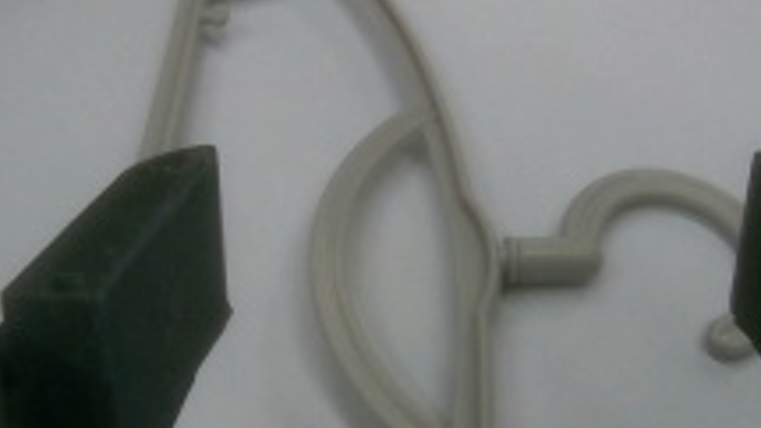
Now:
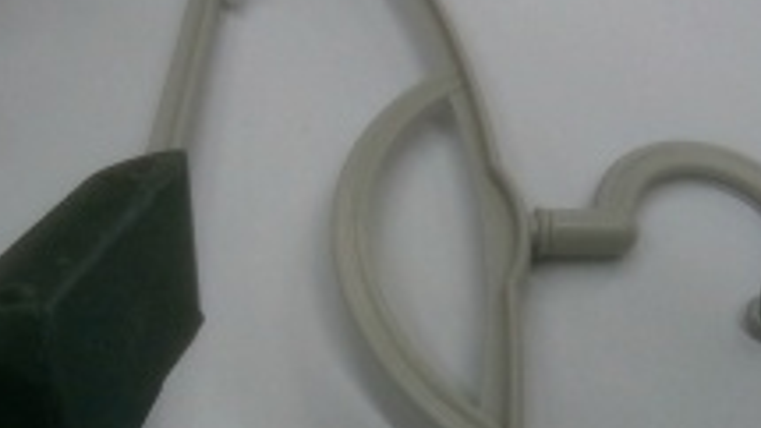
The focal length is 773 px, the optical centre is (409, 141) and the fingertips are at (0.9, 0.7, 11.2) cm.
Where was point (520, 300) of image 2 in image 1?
[490, 327]
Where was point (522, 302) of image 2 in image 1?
[492, 328]
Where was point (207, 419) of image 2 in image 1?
out of view
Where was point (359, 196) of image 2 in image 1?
[336, 226]
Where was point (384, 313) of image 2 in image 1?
[360, 341]
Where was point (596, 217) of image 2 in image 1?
[563, 245]
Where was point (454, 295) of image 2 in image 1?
[427, 323]
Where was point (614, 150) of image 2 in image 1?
[581, 178]
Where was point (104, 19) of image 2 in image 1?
[87, 55]
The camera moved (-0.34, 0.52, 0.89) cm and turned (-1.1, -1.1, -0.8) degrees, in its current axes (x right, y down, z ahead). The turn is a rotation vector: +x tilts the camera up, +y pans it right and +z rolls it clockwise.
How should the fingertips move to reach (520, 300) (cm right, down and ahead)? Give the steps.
In image 1: (490, 327)
Lens distortion: small
Without the rotation = (490, 327) rotated by (1.1, 1.1, 0.8) degrees = (502, 313)
Shift in x = 502 − 520 = -18 px
Pixels from centre = 502 − 409 = 93 px
Depth = (focal length × move right − pixels from centre × move ahead) / shift = (773 × (-0.34) − 93 × 0.89) / (-18) = (-262.82 − 82.77) / (-18) = -345.59 / (-18) = 19.2 cm
Right of the camera = (x − centre x) × depth / focal length = (520 − 409) × 19.2 / 773 = 2.8 cm
Down from the camera = (y − centre y) × depth / focal length = (300 − 141) × 19.2 / 773 = 3.9 cm
Offset = (right, down, depth) − fingertips = (2.8, 3.9, 19.2) − (0.9, 0.7, 11.2) = (1.9, 3.2, 8.0) cm
Would closing now pinch that exact spot? no
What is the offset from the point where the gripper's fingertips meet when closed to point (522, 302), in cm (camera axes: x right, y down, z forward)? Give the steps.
In image 1: (492, 328)
Lens distortion: small
Without the rotation = (492, 328) rotated by (1.1, 1.1, 0.8) degrees = (504, 314)
Shift in x = 504 − 522 = -18 px
Pixels from centre = 504 − 409 = 95 px
Depth = (focal length × move right − pixels from centre × move ahead) / shift = (773 × (-0.34) − 95 × 0.89) / (-18) = (-262.82 − 84.55) / (-18) = -347.37 / (-18) = 19.3 cm
Right of the camera = (x − centre x) × depth / focal length = (522 − 409) × 19.3 / 773 = 2.8 cm
Down from the camera = (y − centre y) × depth / focal length = (302 − 141) × 19.3 / 773 = 4.0 cm
Offset = (right, down, depth) − fingertips = (2.8, 4.0, 19.3) − (0.9, 0.7, 11.2) = (1.9, 3.3, 8.1) cm
Would closing now pinch that exact spot? no
